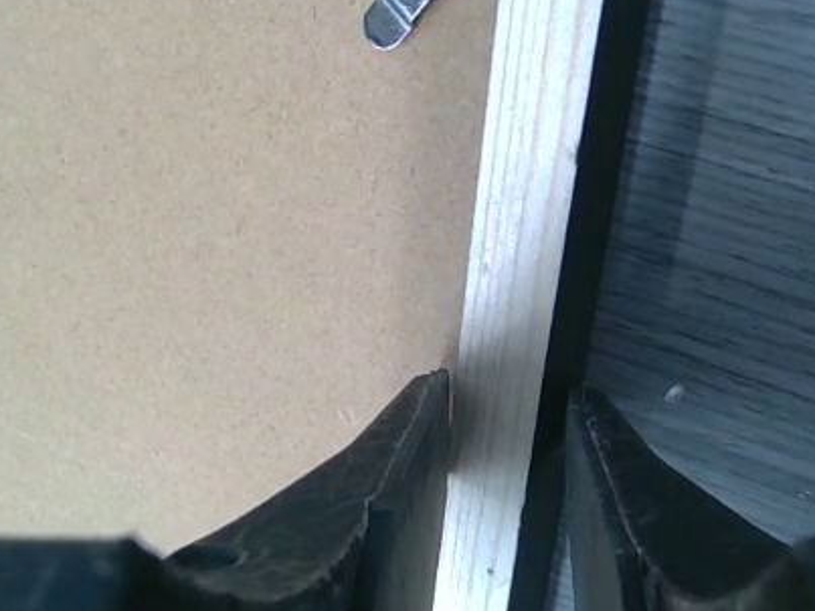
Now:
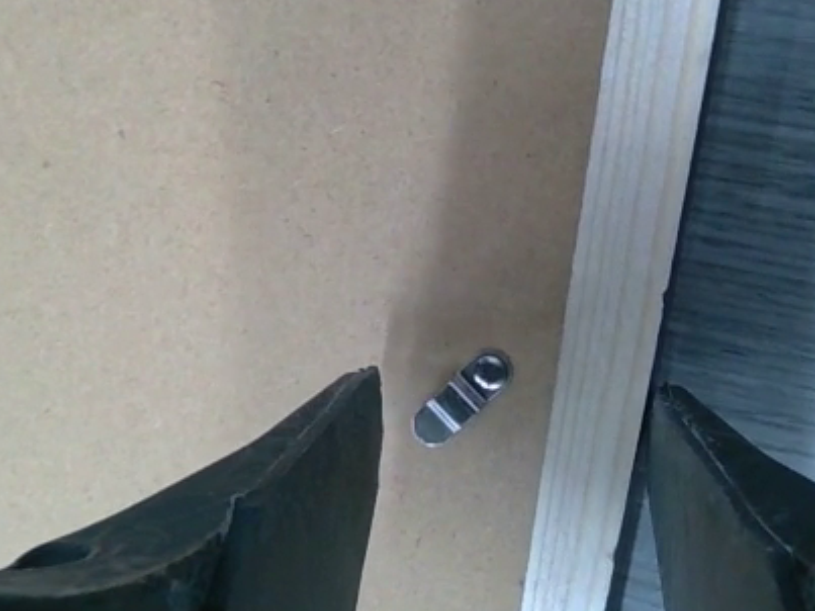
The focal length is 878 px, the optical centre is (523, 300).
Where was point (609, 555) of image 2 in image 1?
moved
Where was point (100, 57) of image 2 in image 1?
out of view
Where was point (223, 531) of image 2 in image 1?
on the gripper
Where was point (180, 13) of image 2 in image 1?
out of view
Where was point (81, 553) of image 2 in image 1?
on the gripper
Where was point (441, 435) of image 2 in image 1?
moved
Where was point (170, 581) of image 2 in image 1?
on the gripper
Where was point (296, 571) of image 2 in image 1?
on the gripper
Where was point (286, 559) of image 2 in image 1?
on the gripper
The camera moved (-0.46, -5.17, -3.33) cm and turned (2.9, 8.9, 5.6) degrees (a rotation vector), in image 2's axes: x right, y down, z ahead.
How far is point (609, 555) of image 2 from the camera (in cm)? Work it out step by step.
Match in image 1: it moved, so can't triangulate
Depth ≈ 15.3 cm
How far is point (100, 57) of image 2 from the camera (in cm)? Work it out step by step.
Match in image 1: out of view, so can't triangulate
Depth ≈ 16.1 cm
